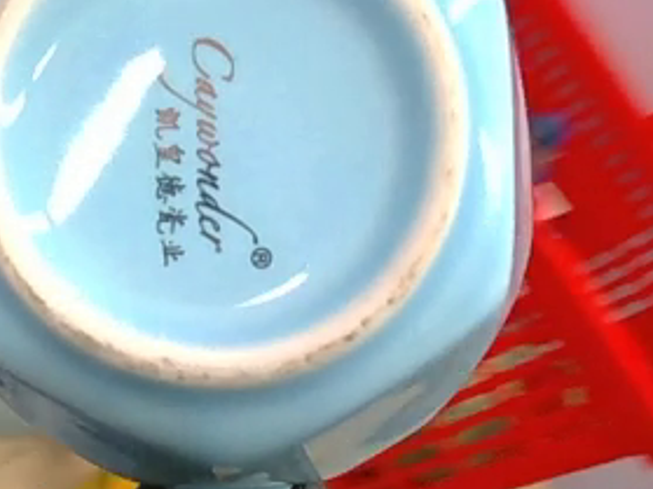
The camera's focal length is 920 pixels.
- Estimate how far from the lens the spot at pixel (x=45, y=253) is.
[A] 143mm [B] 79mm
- B
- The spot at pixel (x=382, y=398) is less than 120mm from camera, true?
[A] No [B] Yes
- B
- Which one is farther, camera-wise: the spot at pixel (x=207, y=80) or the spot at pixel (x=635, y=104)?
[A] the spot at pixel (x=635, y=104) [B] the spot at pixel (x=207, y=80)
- A
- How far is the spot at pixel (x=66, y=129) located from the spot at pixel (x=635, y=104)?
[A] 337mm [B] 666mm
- B
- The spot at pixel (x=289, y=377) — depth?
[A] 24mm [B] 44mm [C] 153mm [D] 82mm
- D
